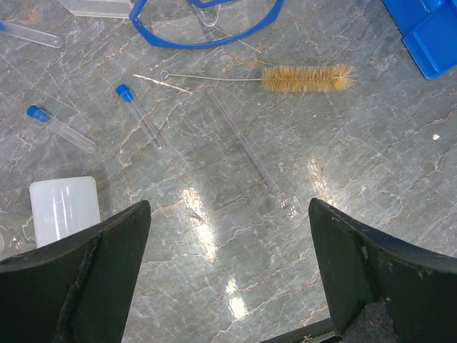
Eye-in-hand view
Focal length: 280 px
Input: How far does the white bottle at x=66, y=210 sit to either side of the jaws?
Output: 0.162 m left.
Input: Question for the scene: gripper goes 0.04 m ahead in its facing direction — is the white bottle at x=66, y=210 still beyond it? Answer yes or no.
Output: Yes.
Input: How far must the jaws travel forward to reach the level of the tan-bristled tube brush at x=295, y=78?
Output: 0.180 m.
Input: The gripper needs to line up with the blue divided bin at x=425, y=21; what side-to-side move does that take?
Output: 0.190 m right.
Input: Which way must you shift to be aligned with the tan-bristled tube brush at x=295, y=78: left or right?
Output: Right.
Input: Along the viewing direction, how far away is the blue divided bin at x=425, y=21?
Output: 0.269 m.
